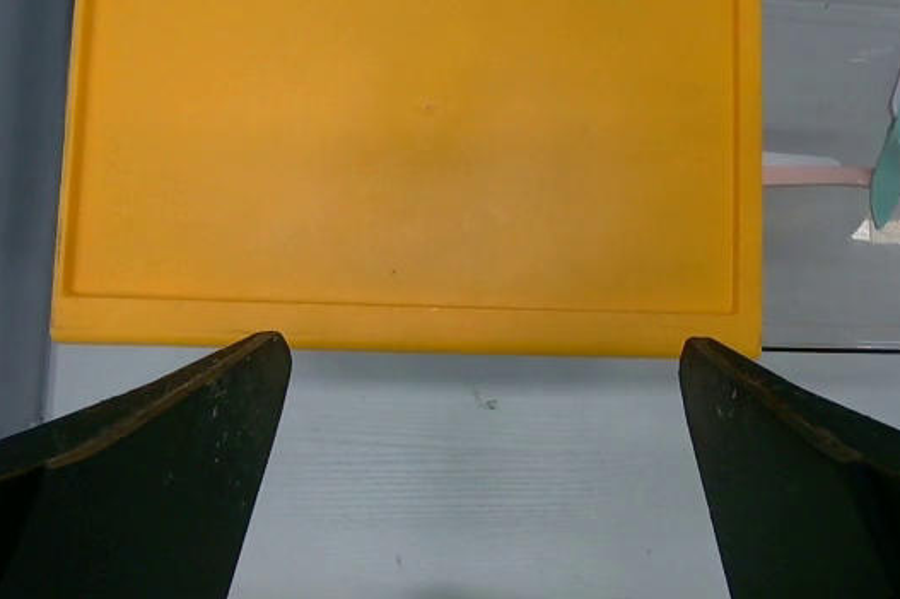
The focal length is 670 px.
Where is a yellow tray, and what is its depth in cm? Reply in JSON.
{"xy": [388, 113], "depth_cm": 22.2}
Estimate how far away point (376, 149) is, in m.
0.22
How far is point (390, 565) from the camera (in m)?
0.43
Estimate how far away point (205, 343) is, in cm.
21.0
